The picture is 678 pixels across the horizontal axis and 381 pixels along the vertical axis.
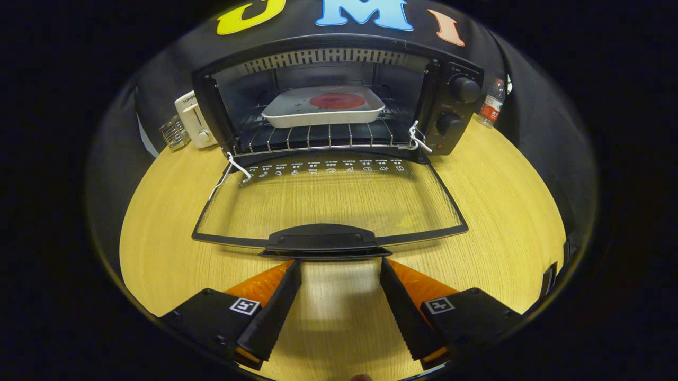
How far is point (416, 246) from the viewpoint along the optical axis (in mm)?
143

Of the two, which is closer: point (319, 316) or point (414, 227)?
point (319, 316)

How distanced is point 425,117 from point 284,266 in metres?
0.23

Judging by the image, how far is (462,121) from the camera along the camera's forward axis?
0.511 ft

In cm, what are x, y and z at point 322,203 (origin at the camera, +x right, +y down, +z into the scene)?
(-2.1, 1.2, 17.2)

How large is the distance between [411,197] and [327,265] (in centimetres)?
12.1

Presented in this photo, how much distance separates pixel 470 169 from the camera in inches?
8.81

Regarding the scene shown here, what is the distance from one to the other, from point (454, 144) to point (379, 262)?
208mm

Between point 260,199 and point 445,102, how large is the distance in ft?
0.82

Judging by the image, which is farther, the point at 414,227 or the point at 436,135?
the point at 436,135

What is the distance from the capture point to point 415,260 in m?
0.13

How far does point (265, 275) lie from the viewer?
10.5 centimetres

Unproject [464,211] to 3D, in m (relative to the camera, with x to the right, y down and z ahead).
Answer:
(0.148, 0.026, 0.170)

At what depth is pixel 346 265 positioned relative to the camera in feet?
0.45

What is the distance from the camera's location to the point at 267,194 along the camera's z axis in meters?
0.18

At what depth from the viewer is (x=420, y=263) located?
132 mm

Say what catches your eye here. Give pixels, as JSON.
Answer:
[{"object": "door handle", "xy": [321, 238]}]

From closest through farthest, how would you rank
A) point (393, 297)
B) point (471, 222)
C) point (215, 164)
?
point (393, 297)
point (471, 222)
point (215, 164)
